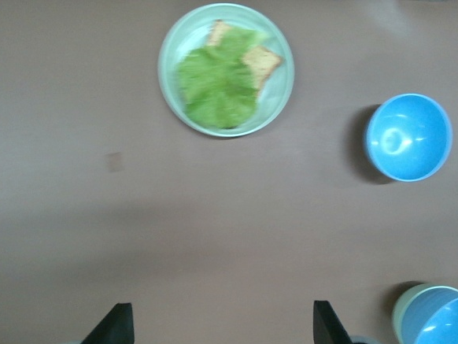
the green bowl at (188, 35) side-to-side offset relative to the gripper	left 7 centimeters
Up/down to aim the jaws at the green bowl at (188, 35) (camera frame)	up
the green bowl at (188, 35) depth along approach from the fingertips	32 centimeters
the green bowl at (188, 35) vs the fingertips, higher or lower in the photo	higher
